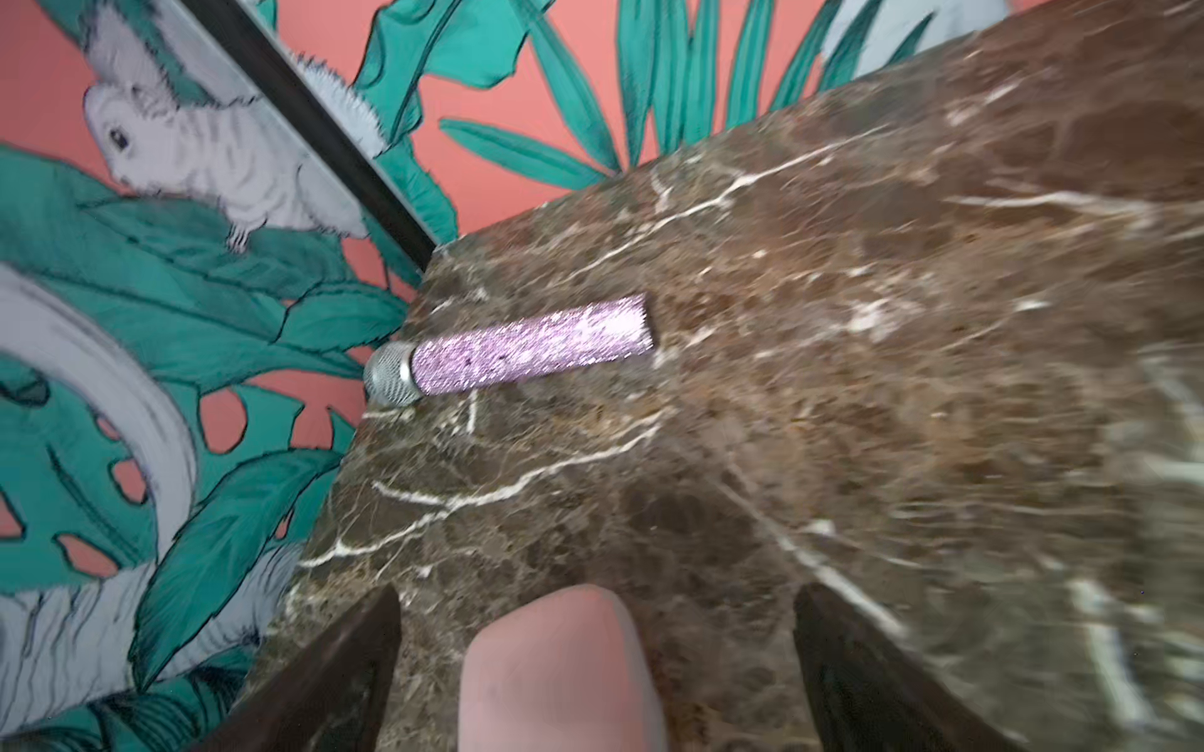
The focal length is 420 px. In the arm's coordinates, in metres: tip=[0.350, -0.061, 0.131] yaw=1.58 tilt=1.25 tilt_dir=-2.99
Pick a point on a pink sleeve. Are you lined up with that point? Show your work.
Pink sleeve: pixel (560, 671)
Spot straight below the gripper: (700, 683)
Error right in the image ≈ -0.042 m
Error up in the image ≈ 0.000 m
Image right, in the arm's axes = (cos(yaw), sin(yaw)) = (cos(1.58), sin(1.58)) = (-0.009, 1.000)
Image up, in the arm's axes = (-sin(yaw), cos(yaw)) = (-1.000, -0.009)
Move = error right × image right + error up × image up = -0.042 × (-0.009, 1.000) + 0.000 × (-1.000, -0.009) = (0.000, -0.042) m
New position = tip + move = (0.350, -0.061) + (0.000, -0.042) = (0.350, -0.103) m
Distance to move = √(0.000² + (-0.042)²) = 0.042 m
Lined up (within 0.02 m)? 0.042 ≥ 0.02, so no
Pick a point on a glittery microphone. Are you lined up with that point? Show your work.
Glittery microphone: pixel (530, 345)
Spot straight below the gripper: (700, 683)
Error right in the image ≈ -0.075 m
Error up in the image ≈ 0.176 m
Image right, in the arm's axes = (cos(yaw), sin(yaw)) = (cos(1.58), sin(1.58)) = (-0.009, 1.000)
Image up, in the arm's axes = (-sin(yaw), cos(yaw)) = (-1.000, -0.009)
Move = error right × image right + error up × image up = -0.075 × (-0.009, 1.000) + 0.176 × (-1.000, -0.009) = (-0.175, -0.077) m
New position = tip + move = (0.350, -0.061) + (-0.175, -0.077) = (0.175, -0.138) m
Distance to move = √((-0.175)² + (-0.077)²) = 0.191 m
Lined up (within 0.02 m)? 0.191 ≥ 0.02, so no
